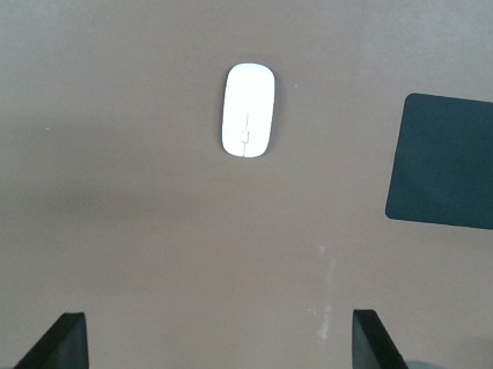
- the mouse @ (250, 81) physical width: 6 centimetres
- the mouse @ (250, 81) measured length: 11 centimetres
